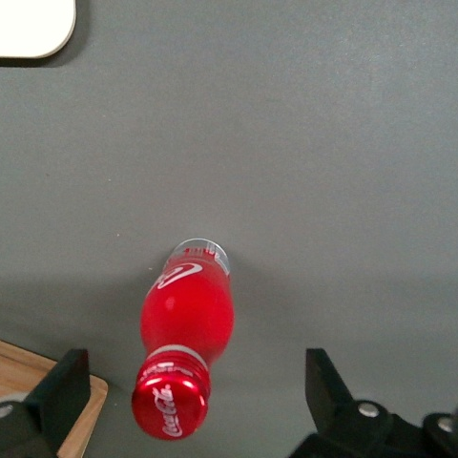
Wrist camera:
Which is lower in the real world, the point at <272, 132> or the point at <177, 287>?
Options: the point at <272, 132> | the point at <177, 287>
the point at <272, 132>
